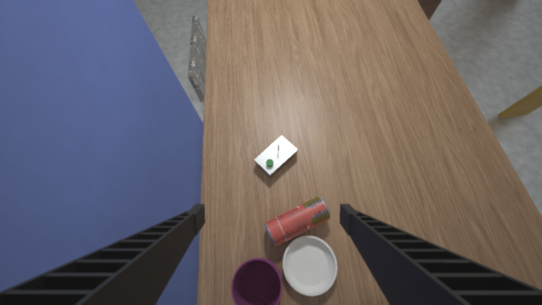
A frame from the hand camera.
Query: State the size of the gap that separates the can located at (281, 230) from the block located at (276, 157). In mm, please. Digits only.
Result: 89
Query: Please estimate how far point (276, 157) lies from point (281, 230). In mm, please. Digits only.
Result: 169
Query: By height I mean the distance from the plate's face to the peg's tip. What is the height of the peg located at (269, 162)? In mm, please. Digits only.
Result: 9
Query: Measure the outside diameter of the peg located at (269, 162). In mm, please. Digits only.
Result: 17
